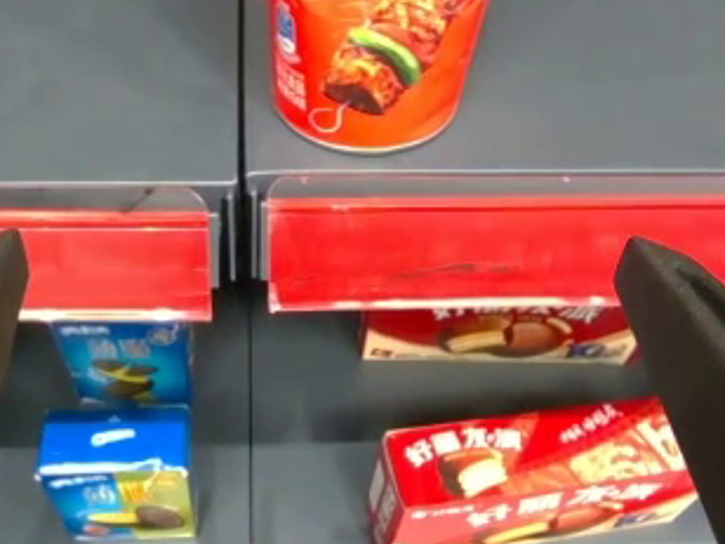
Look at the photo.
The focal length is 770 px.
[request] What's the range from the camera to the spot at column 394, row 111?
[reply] About 246 millimetres from the camera.
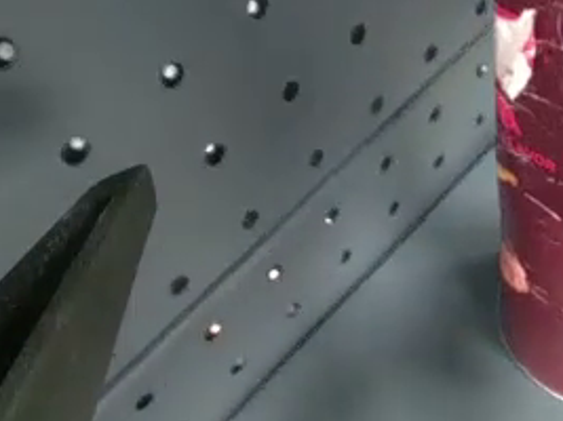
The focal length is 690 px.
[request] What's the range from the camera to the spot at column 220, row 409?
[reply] About 201 millimetres from the camera.
